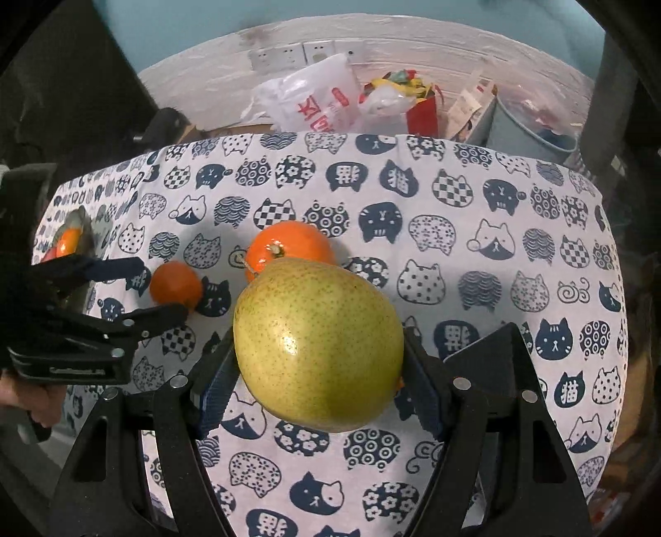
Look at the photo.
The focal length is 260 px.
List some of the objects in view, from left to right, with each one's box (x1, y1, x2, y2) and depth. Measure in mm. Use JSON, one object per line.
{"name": "white power socket", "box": [249, 43, 307, 74], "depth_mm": 541}
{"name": "white plastic bag", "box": [251, 54, 361, 133], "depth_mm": 537}
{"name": "white plastic bag", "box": [359, 84, 416, 116], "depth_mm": 427}
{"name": "cardboard box", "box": [442, 69, 497, 146], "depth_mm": 477}

